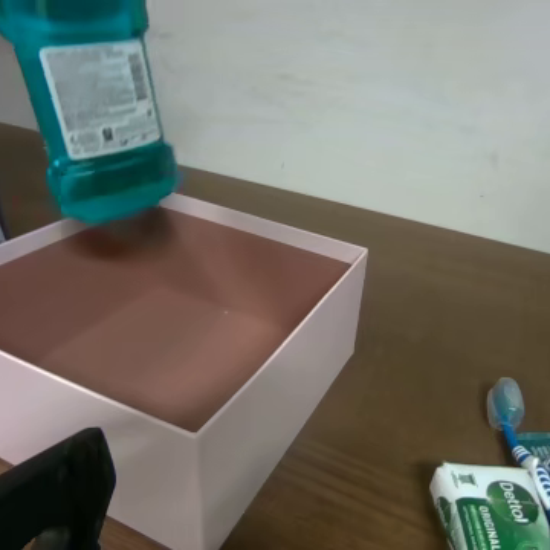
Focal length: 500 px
If this photo is mirrored horizontally, which side of the blue toothbrush at pixel (504, 402) will the teal mouthwash bottle at pixel (74, 37) be on, right or left?
Answer: right
From the middle of the image, which direction, right or left, should a sideways sweep go so that it meets the blue toothbrush at pixel (504, 402) on its way to the border?
Answer: right
If the teal mouthwash bottle at pixel (74, 37) slid a bit leftward in the camera's view, would the room between it and the gripper become larger or smaller?
Answer: larger
If each object's y is its pixel distance from the top edge of the image, which is farther from zero, the blue toothbrush at pixel (504, 402) or the teal mouthwash bottle at pixel (74, 37)?
Answer: the blue toothbrush
Would the teal mouthwash bottle at pixel (74, 37) have a smaller row number than the blue toothbrush at pixel (504, 402) in an image array where row 0 is the top?
Answer: yes
